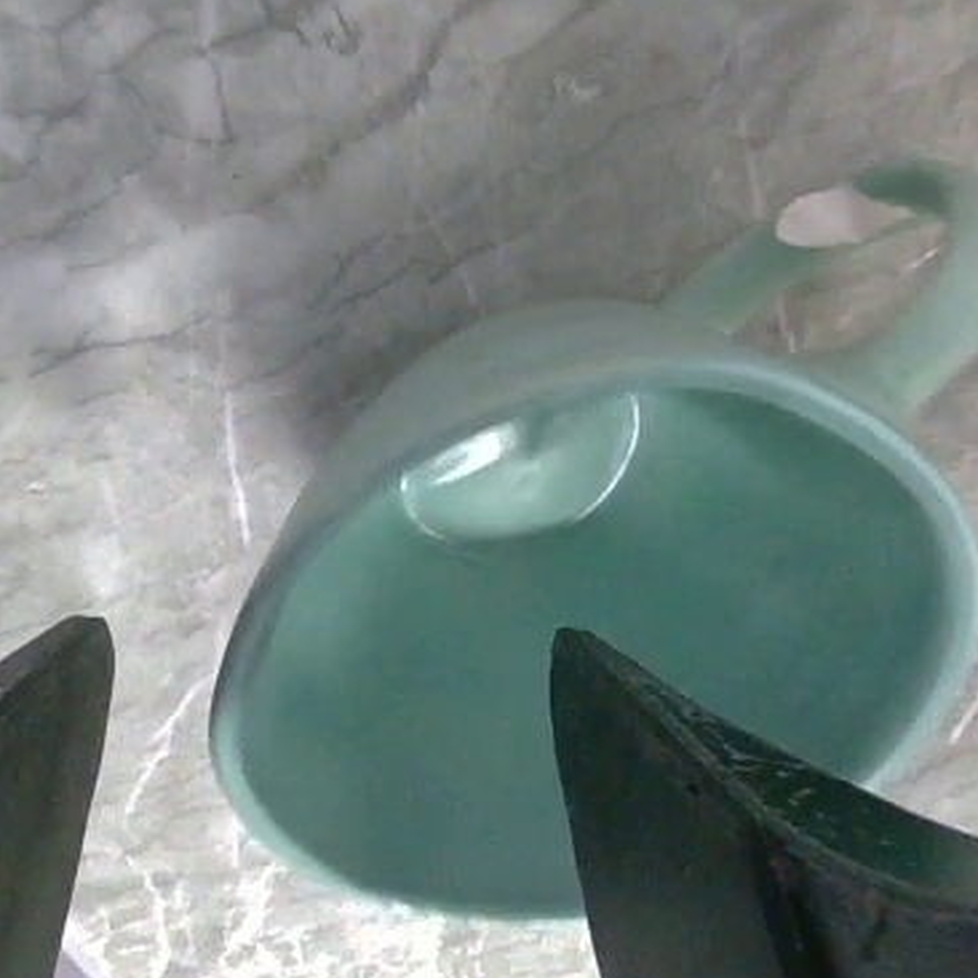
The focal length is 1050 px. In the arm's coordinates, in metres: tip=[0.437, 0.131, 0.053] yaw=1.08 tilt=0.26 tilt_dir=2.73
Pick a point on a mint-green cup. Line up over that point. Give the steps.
Mint-green cup: pixel (634, 570)
Going straight down, the gripper lands at: (347, 587)
Gap right in the image: about 0.047 m
Gap up in the image: about -0.005 m
Image right, in the arm's axes = (cos(yaw), sin(yaw)) = (cos(1.08), sin(1.08)) = (0.471, 0.882)
Image up, in the arm's axes = (-sin(yaw), cos(yaw)) = (-0.882, 0.471)
Move = gap right * image right + gap up * image up = 0.047 * (0.471, 0.882) + (-0.005) * (-0.882, 0.471) = (0.027, 0.039) m
Goal = tip + move = (0.437, 0.131) + (0.027, 0.039) = (0.464, 0.170) m
Distance to move = sqrt(0.027^2 + 0.039^2) = 0.047 m
Lined up already (within 0.02 m)? 0.047 >= 0.02, so no
